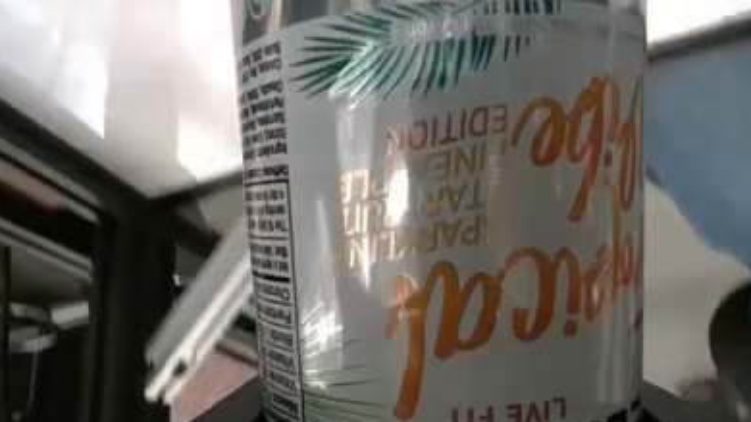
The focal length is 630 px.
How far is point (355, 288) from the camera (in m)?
0.071
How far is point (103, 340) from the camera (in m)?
0.291
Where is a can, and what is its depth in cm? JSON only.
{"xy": [440, 52], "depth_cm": 6.5}
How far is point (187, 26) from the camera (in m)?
0.224
